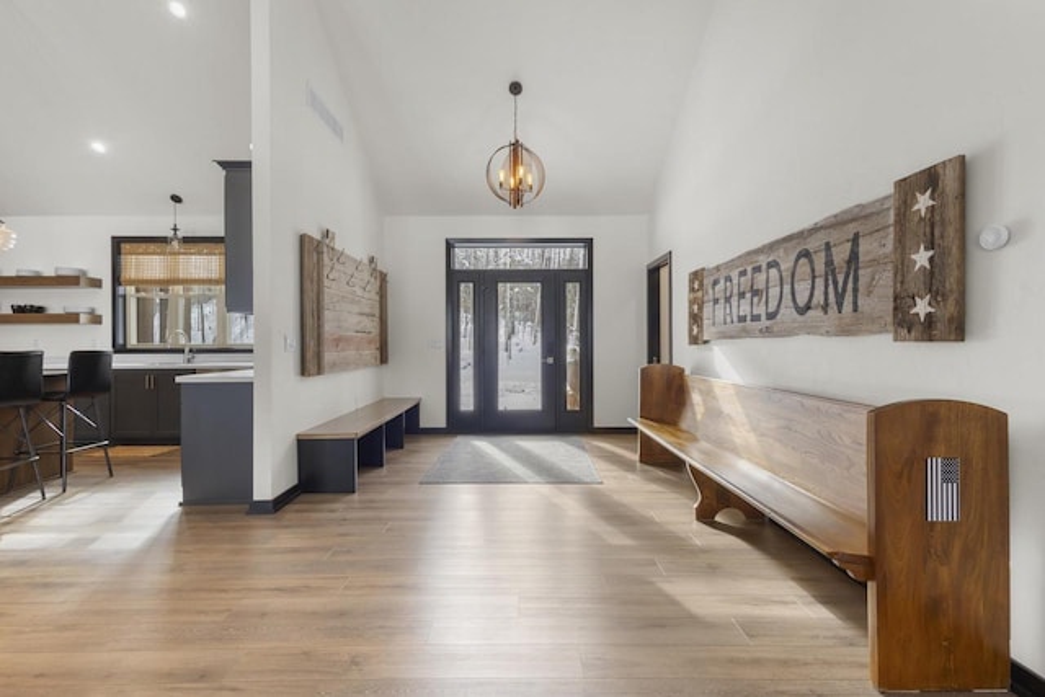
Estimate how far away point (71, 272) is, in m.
6.141
